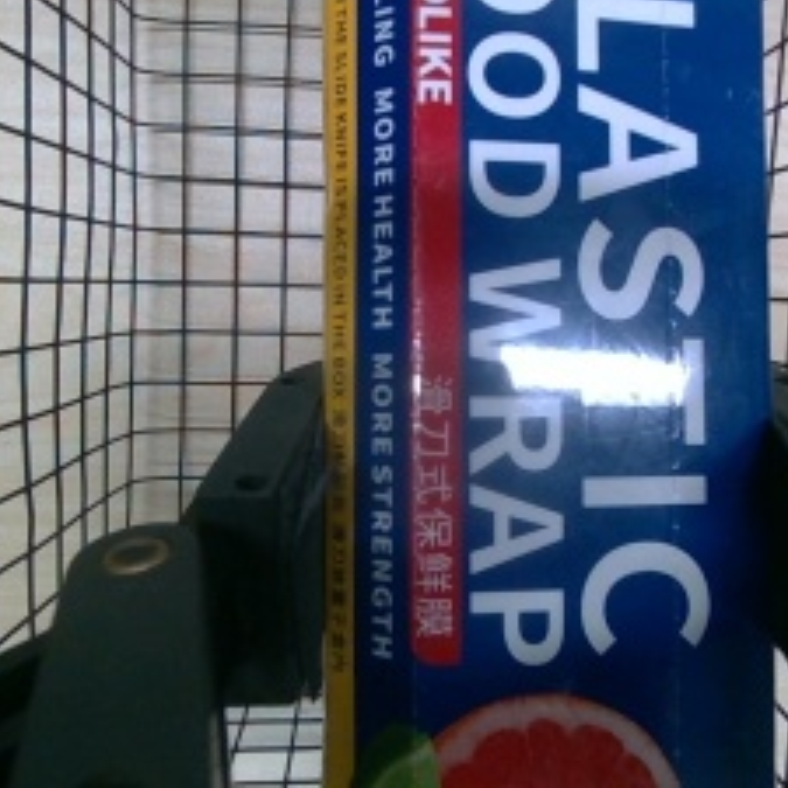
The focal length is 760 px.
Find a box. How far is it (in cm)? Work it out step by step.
Pixel: (548, 656)
Edge pixels: (327, 367), (768, 367)
Span in pixels = 768 - 327 = 441 px
Real span: about 4.8 cm
Distance = focal length * real span / span in pixels = 760 * 4.8 / 441 = 8.3 cm
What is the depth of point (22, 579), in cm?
20.3
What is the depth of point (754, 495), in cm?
8.3
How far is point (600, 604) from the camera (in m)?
0.079
